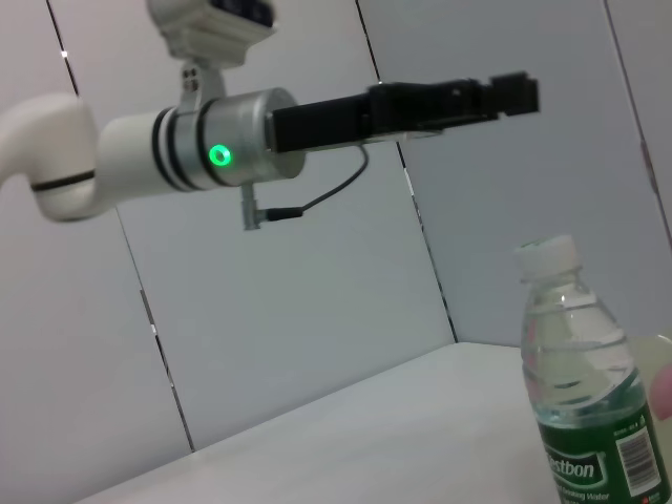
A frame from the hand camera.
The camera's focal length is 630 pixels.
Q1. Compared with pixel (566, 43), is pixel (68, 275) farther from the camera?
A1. yep

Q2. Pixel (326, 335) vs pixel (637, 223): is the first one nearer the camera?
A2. nope

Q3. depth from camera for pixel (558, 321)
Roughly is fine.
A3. approximately 34 cm

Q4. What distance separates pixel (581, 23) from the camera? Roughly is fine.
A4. approximately 60 cm

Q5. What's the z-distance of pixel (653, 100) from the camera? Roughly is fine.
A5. approximately 55 cm

